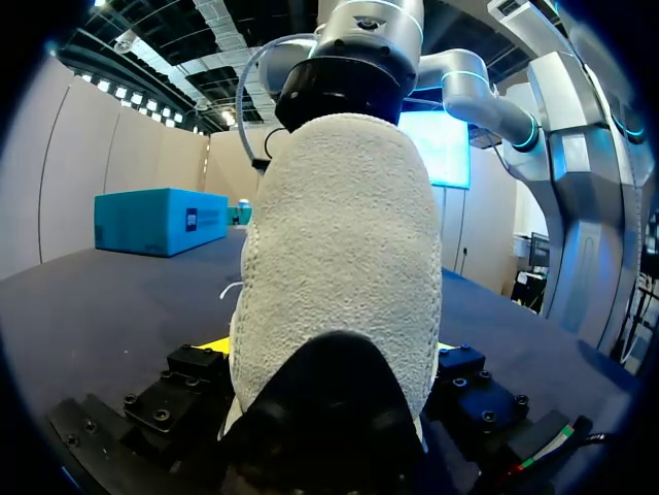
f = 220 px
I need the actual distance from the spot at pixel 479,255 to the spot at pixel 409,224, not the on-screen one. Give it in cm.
275.5cm.
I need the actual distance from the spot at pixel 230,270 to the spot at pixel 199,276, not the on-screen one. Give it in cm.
6.0cm.
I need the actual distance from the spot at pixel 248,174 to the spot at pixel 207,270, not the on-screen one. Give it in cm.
235.5cm.
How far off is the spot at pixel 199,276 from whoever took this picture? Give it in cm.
28.2cm.
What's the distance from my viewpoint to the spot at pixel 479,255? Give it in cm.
216.5cm.
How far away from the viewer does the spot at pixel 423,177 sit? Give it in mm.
78mm.
